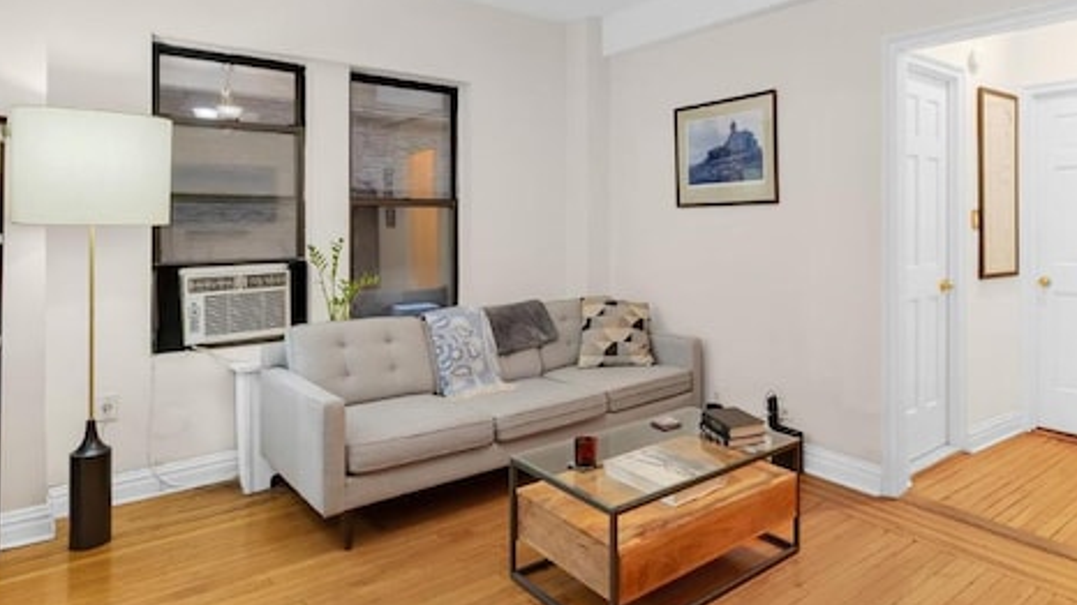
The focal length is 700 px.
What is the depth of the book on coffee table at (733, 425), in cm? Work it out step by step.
Edge pixels: (700, 422), (766, 431)
True size ≈ 26.3 cm
Size in the image = √((766 - 700)² + (431 - 422)²) = 67 px
Distance from the camera = focal length · true size / size in the image = 700 · 26.3 / 67 = 274.8 cm
